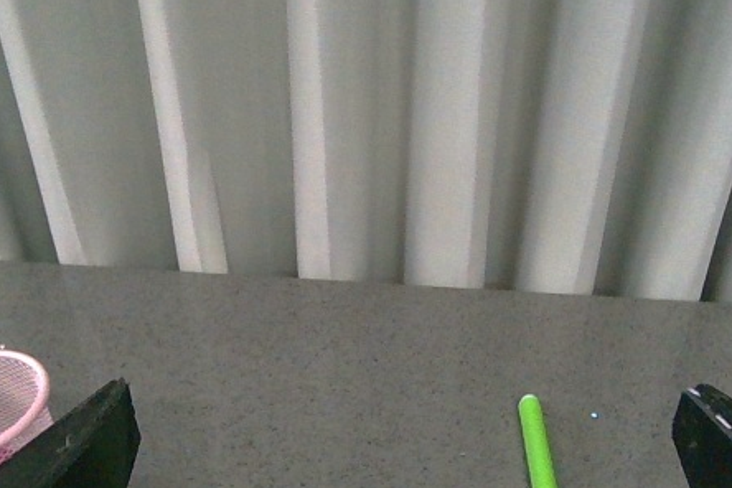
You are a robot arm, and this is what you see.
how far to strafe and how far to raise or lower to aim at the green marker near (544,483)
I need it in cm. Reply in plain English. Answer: Slide 11.8 cm right and 25.7 cm down.
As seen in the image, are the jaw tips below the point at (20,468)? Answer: No.
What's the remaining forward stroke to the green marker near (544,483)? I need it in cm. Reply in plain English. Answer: The green marker near (544,483) is 20.6 cm ahead.
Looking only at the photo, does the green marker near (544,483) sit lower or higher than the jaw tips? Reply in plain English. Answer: The green marker near (544,483) is lower in the photo.
